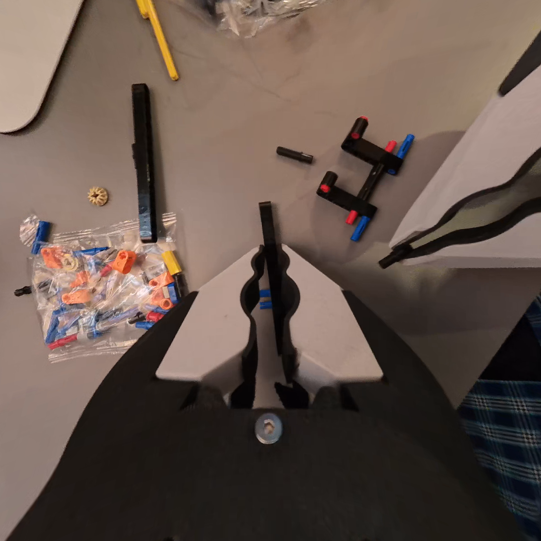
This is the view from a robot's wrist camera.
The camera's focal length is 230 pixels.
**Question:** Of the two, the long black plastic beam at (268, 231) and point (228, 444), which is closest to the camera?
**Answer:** Point (228, 444) sits closer.

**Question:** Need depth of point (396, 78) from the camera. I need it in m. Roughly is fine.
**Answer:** I'd say 0.14 m.

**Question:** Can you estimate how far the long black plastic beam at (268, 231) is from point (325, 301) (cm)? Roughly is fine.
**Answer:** They're about 7 cm apart.

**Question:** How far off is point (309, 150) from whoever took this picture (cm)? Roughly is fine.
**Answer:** About 15 cm.

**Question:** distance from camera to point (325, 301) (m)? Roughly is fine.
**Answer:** The camera is 0.09 m from point (325, 301).

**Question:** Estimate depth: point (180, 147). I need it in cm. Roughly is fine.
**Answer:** Approximately 15 cm.

